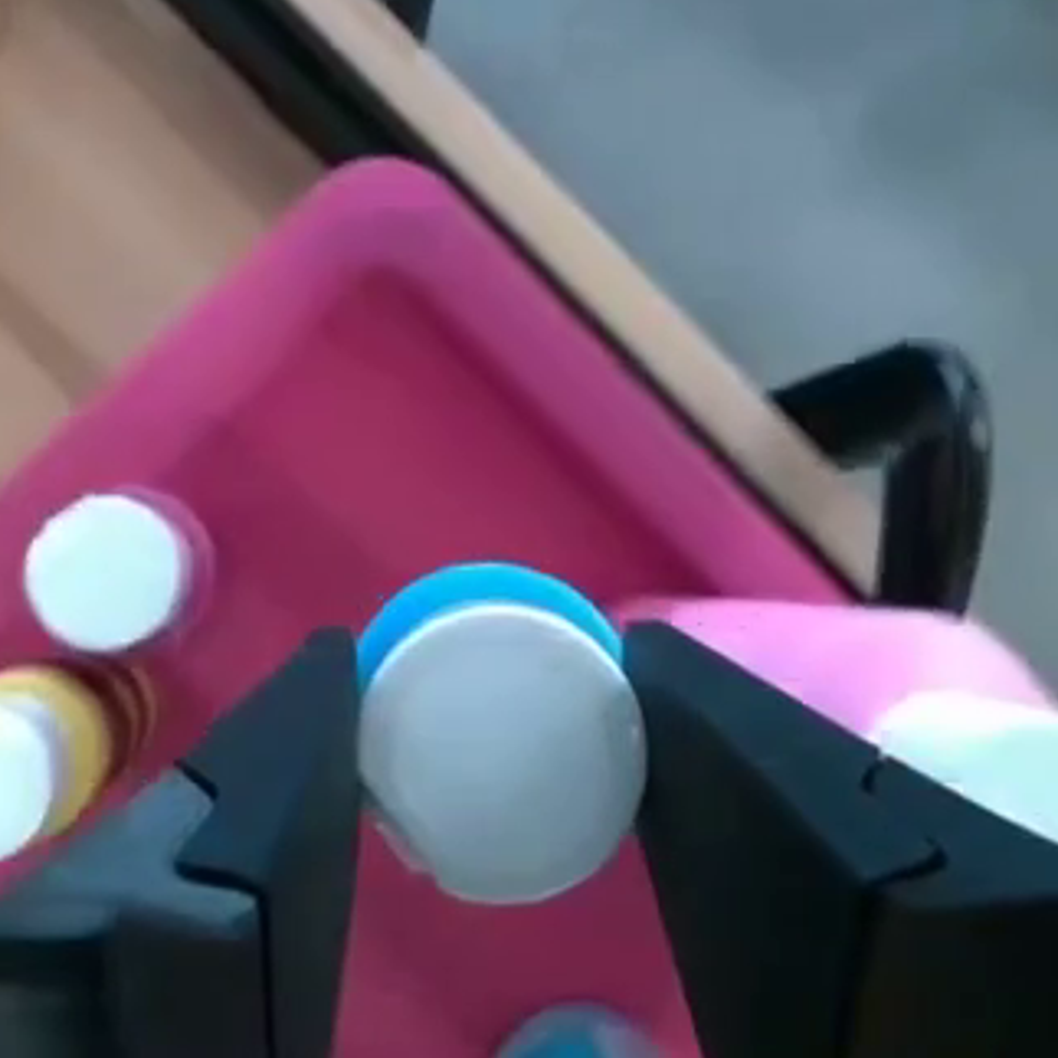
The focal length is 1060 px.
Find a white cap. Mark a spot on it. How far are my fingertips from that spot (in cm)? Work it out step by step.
Where the fingertips would meet: pixel (505, 660), depth ≈ 10.9 cm
White cap: pixel (502, 725), depth ≈ 9.4 cm
Forward = object depth − fingertip depth = 9.4 − 10.9 = -1.5 cm
Right of the fingertips ≈ -0.2 cm
Down from the fingertips ≈ 0.3 cm
Straight-line distance = √(forward² + right² + down²) = √((-1.5)² + (-0.2)² + 0.3²) = 1.5 cm
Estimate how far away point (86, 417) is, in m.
0.219
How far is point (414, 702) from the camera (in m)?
0.094
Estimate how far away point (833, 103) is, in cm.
124.7
